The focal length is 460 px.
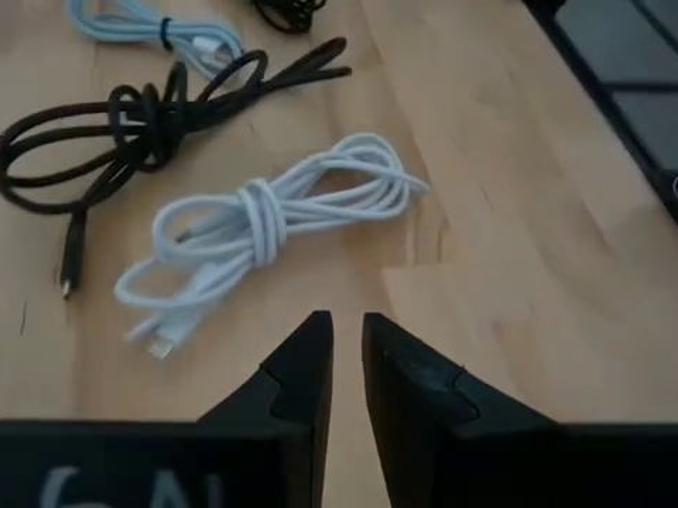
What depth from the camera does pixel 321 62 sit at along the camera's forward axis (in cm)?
28.3

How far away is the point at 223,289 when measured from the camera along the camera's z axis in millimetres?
180

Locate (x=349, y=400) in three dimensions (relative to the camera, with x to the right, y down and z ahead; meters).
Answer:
(0.004, 0.061, 0.190)

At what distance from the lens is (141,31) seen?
0.27m

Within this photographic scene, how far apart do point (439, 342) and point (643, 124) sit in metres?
0.26

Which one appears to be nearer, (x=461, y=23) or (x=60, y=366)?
(x=60, y=366)

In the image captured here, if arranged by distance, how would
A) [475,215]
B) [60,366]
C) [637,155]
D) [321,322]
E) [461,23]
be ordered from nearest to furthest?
[321,322] < [60,366] < [475,215] < [637,155] < [461,23]

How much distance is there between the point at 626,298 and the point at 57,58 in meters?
0.35

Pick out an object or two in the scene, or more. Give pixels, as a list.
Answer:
- white cable [267, 225]

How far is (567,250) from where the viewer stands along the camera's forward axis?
259 mm

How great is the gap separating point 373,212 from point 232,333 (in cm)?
8.8

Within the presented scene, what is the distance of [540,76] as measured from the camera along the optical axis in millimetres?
343

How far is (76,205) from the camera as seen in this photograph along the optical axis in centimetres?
19.6

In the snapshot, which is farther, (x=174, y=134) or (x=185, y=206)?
(x=174, y=134)

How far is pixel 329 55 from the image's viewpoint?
28.5cm

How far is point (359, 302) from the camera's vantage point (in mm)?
215

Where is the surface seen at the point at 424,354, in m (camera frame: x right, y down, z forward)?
(0.015, 0.018, 0.083)

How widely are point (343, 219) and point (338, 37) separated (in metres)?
0.17
